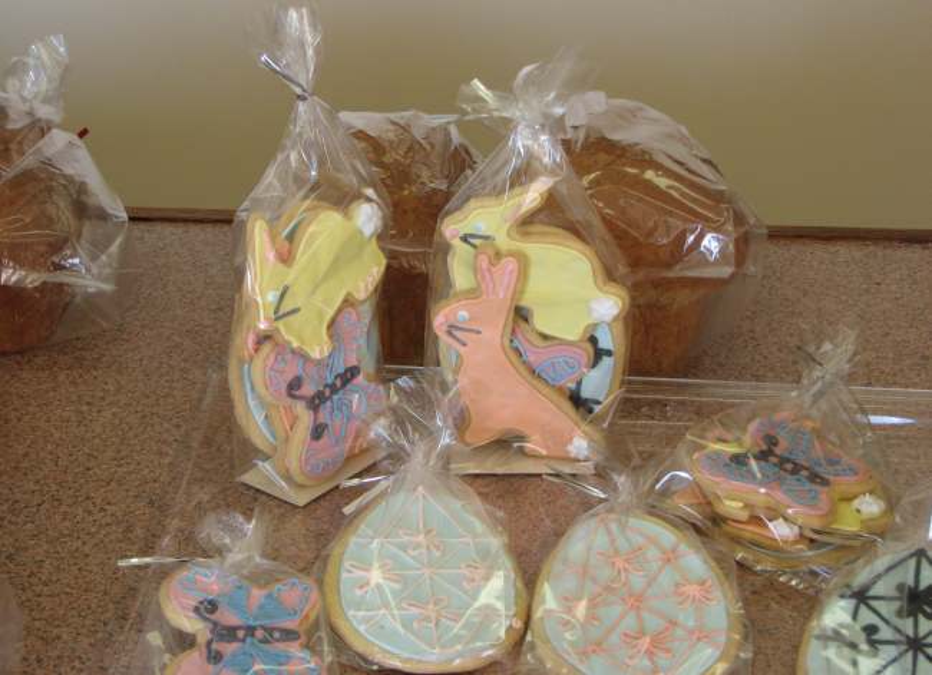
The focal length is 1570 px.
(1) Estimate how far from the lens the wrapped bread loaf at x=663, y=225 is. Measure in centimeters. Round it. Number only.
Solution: 82
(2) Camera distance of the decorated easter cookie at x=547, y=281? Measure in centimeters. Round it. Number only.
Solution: 79
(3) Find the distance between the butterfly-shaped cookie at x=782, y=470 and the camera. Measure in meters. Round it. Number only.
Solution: 0.77
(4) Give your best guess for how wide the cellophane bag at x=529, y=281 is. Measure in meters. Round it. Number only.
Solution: 0.10
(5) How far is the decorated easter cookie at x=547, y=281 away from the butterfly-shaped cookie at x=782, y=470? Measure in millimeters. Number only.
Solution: 149
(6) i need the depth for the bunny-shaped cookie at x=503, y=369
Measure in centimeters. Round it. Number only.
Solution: 80
